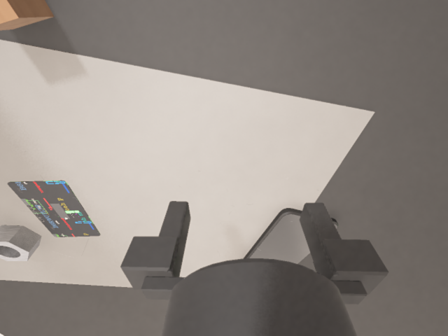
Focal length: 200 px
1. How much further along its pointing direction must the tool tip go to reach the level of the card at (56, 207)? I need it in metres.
0.053 m
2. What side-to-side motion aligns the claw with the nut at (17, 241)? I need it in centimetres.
23.3 cm to the left
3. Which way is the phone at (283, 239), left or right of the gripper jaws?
right
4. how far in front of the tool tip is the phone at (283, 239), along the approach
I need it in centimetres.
5.8 cm
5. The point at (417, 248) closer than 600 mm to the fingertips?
yes
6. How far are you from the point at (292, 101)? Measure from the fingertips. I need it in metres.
0.086 m
